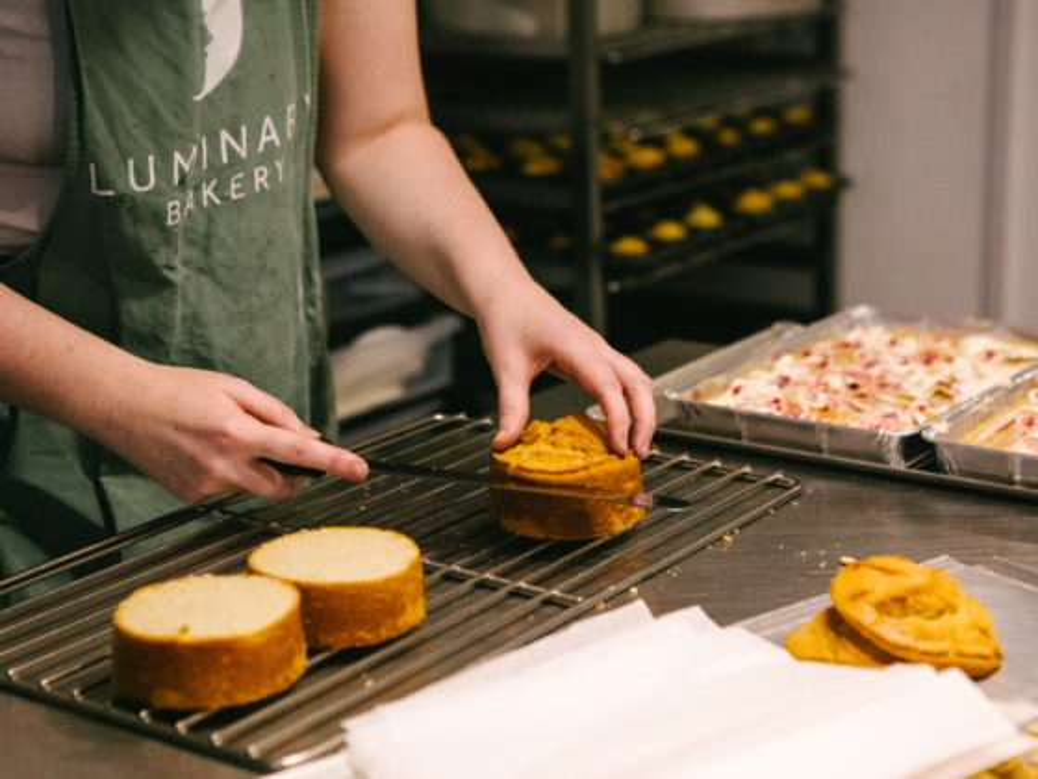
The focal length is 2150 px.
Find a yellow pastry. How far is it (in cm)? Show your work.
Position in the image: (916, 614)
Endpoints: (835, 575), (1001, 655)
Apparent size = sqrt((1001 - 835)^2 + (655 - 575)^2) = 184 px
Physical size ≈ 14.0 cm
Distance from the camera = focal length * physical size / apparent size = 2150 * 14.0 / 184 = 163.6 cm
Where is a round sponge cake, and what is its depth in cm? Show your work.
Position in the image: (208, 642)
Endpoints: (112, 651), (301, 631)
Apparent size = sqrt((301 - 112)^2 + (651 - 631)^2) = 190 px
Physical size ≈ 14.2 cm
Distance from the camera = focal length * physical size / apparent size = 2150 * 14.2 / 190 = 160.7 cm
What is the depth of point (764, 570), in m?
1.822
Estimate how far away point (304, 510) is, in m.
1.978
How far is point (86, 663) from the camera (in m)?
1.677
